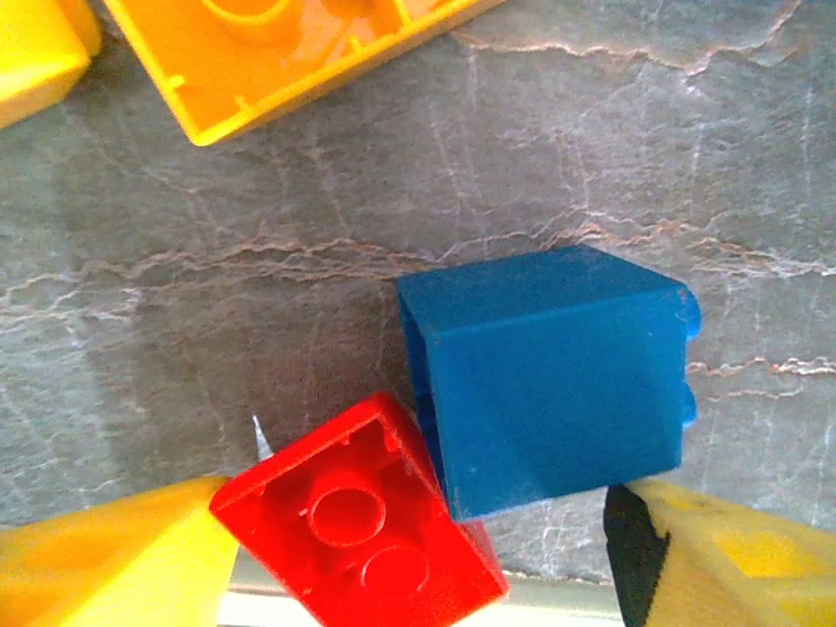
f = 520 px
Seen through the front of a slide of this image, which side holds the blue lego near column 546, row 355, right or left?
right
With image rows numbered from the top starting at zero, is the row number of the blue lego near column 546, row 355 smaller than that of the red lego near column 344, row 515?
yes
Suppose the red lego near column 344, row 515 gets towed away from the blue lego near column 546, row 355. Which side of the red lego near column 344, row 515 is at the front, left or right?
left
